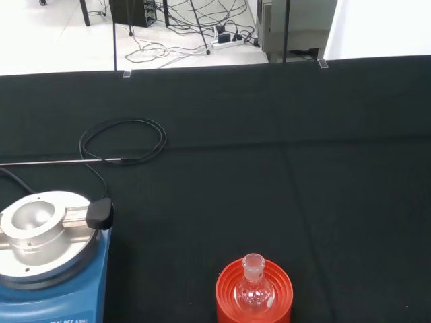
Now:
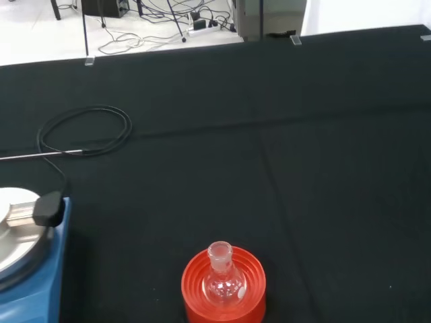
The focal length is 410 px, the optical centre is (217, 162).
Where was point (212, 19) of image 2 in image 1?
[236, 33]
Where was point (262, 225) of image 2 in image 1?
[288, 240]
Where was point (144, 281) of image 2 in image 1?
[178, 285]
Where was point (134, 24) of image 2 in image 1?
[160, 34]
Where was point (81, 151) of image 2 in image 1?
[120, 159]
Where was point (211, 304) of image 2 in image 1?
[241, 310]
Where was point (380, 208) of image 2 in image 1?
[400, 232]
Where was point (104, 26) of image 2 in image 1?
[131, 35]
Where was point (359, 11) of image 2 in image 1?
[384, 36]
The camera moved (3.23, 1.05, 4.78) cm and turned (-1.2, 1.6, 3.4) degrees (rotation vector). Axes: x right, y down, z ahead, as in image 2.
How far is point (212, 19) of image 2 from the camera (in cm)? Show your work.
Match in image 1: (236, 33)
Lens distortion: small
With the camera's turn undone = (236, 33) rotated by (1.2, -1.6, -3.4) degrees = (217, 23)
Disparity in x = 217 - 212 = 5 px, too small to triangulate
Estimated depth ≈ 273.6 cm
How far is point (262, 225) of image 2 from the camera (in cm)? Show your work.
Match in image 1: (288, 240)
Lens distortion: small
With the camera's turn undone = (288, 240) rotated by (1.2, -1.6, -3.4) degrees = (280, 227)
Disparity in x = 280 - 262 = 18 px
Pixels from centre = 280 - 217 = 63 px
Depth = (focal length × move right - pixels from centre × move ahead) / disparity = (410 × 3.23 - 63 × 4.78) / 18 = (1324.3 - 301.14) / 18 = 1023.16 / 18 = 56.8 cm
